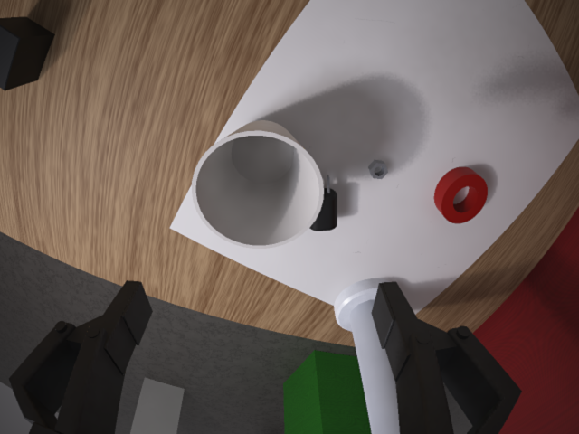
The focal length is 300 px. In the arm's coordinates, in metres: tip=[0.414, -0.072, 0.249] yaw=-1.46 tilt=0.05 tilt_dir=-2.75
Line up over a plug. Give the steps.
Plug: pixel (327, 211)
Where the gripper would land: (269, 145)
Offset right in the image ≈ 0.052 m
Offset up in the image ≈ -0.057 m
Image right, in the arm's axes = (cos(yaw), sin(yaw)) = (cos(-1.46), sin(-1.46)) = (0.111, -0.994)
Image up, in the arm's axes = (-sin(yaw), cos(yaw)) = (0.994, 0.111)
Move = offset right × image right + offset up × image up = 0.052 × (0.111, -0.994) + (-0.057) × (0.994, 0.111) = (-0.051, -0.058) m
New position = tip + move = (0.414, -0.072) + (-0.051, -0.058) = (0.363, -0.130) m
Length of the move = √((-0.051)² + (-0.058)²) = 0.077 m
Lined up before the move (within 0.02 m)? 0.077 ≥ 0.02, so no
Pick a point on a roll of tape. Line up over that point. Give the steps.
Roll of tape: pixel (469, 202)
Where the gripper would land: (269, 145)
Offset right in the image ≈ 0.219 m
Offset up in the image ≈ -0.054 m
Image right, in the arm's axes = (cos(yaw), sin(yaw)) = (cos(-1.46), sin(-1.46)) = (0.111, -0.994)
Image up, in the arm's axes = (-sin(yaw), cos(yaw)) = (0.994, 0.111)
Move = offset right × image right + offset up × image up = 0.219 × (0.111, -0.994) + (-0.054) × (0.994, 0.111) = (-0.029, -0.224) m
New position = tip + move = (0.414, -0.072) + (-0.029, -0.224) = (0.385, -0.296) m
Length of the move = √((-0.029)² + (-0.224)²) = 0.226 m
Lined up before the move (within 0.02 m)? 0.226 ≥ 0.02, so no
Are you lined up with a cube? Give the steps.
Cube: pixel (22, 51)
Where the gripper would land: (269, 145)
Offset right in the image ≈ -0.217 m
Offset up in the image ≈ 0.122 m
Image right, in the arm's axes = (cos(yaw), sin(yaw)) = (cos(-1.46), sin(-1.46)) = (0.111, -0.994)
Image up, in the arm's axes = (-sin(yaw), cos(yaw)) = (0.994, 0.111)
Move = offset right × image right + offset up × image up = -0.217 × (0.111, -0.994) + 0.122 × (0.994, 0.111) = (0.097, 0.229) m
New position = tip + move = (0.414, -0.072) + (0.097, 0.229) = (0.511, 0.157) m
Length of the move = √(0.097² + 0.229²) = 0.249 m
Lined up (within 0.02 m)? 0.249 ≥ 0.02, so no
